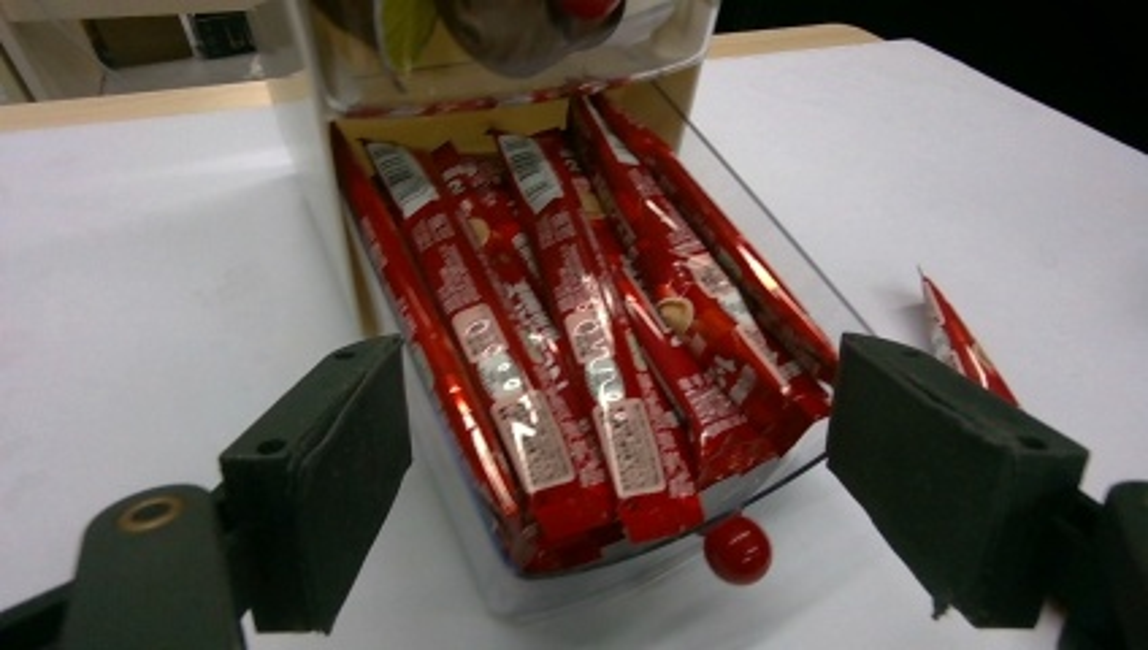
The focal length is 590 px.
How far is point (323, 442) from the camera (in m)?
0.07
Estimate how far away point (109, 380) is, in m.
0.21
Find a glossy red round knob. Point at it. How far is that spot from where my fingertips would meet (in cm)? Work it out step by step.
Where the fingertips would meet: at (627, 358), depth ~ 11.2 cm
Glossy red round knob: at (740, 551), depth ~ 14.8 cm
Ahead = object depth - fingertip depth = 14.8 - 11.2 = 3.6 cm
Right of the fingertips ~ 3.2 cm
Down from the fingertips ~ 5.1 cm
Distance = sqrt(ahead**2 + right**2 + down**2) = sqrt(3.6**2 + 3.2**2 + 5.1**2) = 7.0 cm
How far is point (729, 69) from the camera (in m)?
0.45
